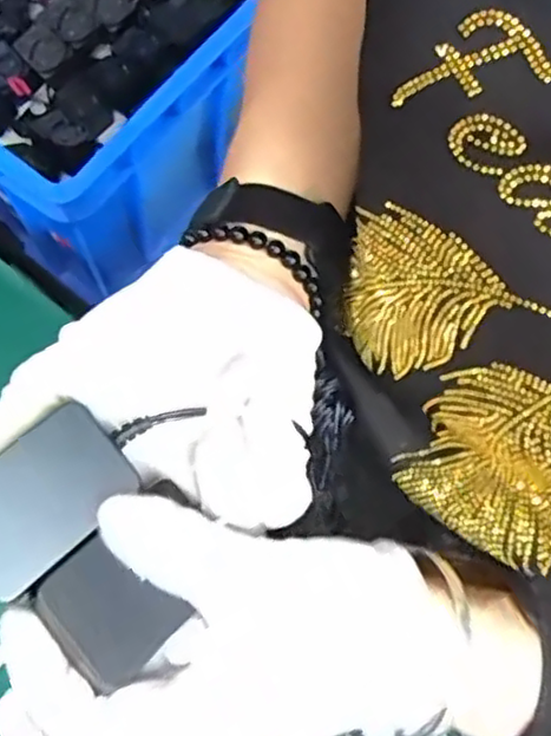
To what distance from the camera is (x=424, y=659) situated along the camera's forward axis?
26.4cm

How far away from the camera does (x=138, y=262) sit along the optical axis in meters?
0.799

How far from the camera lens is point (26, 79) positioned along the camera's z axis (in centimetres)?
71.9

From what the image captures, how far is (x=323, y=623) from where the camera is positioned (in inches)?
10.22

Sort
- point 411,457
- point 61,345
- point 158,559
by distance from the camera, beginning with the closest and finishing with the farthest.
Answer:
point 158,559, point 61,345, point 411,457

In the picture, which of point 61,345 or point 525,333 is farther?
point 61,345

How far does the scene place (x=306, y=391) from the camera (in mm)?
305

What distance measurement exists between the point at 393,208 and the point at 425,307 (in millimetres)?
35

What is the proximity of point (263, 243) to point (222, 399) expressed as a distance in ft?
0.214

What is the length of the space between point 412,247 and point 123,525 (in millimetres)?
129

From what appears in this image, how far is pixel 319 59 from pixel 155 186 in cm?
41.5

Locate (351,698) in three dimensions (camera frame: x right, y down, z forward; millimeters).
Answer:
(23, 103, 260)

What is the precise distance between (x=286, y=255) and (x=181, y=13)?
1.863 ft

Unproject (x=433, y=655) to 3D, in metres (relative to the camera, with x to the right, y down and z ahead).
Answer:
(0.051, 0.091, 0.264)

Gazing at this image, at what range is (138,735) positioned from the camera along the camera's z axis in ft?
0.806

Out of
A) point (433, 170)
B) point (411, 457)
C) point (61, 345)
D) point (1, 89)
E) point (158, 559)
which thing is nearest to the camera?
point (433, 170)

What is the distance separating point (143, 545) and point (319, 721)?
78mm

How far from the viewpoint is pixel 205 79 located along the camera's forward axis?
0.597m

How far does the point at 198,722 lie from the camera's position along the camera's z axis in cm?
25.0

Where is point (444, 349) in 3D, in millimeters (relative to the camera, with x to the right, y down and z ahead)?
(56, -8, 254)

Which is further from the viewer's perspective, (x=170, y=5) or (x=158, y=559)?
(x=170, y=5)

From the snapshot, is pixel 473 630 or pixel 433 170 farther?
pixel 473 630

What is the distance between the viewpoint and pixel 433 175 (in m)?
0.220
